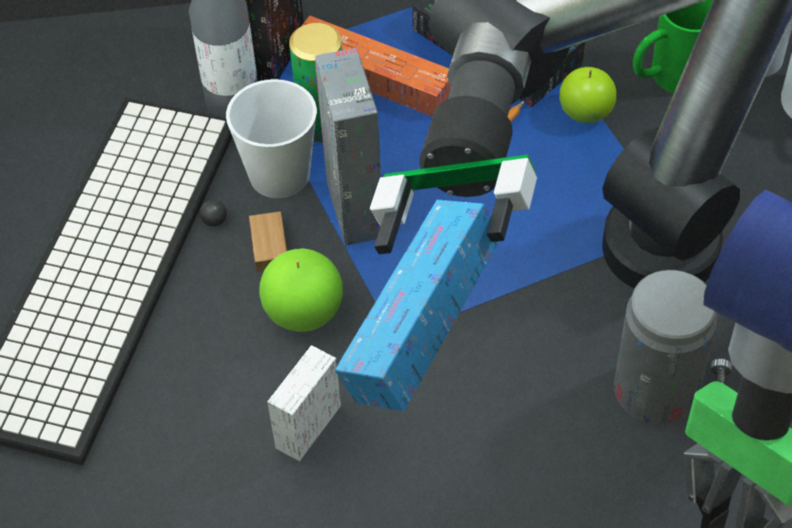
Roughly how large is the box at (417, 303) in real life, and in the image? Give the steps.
Actual size ≈ 18.3 cm
Endpoints: (362, 403), (474, 203)
Size in the image = √((474 − 362)² + (403 − 203)²) = 229 px
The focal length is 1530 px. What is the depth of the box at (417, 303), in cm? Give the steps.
Distance from the camera = focal length × actual size / size in the image = 1530 × 18.3 / 229 = 122.3 cm
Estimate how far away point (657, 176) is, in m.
1.443
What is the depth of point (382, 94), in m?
1.686
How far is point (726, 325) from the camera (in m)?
1.500
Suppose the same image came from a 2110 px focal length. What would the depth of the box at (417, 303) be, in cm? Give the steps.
Distance from the camera = focal length × actual size / size in the image = 2110 × 18.3 / 229 = 168.6 cm
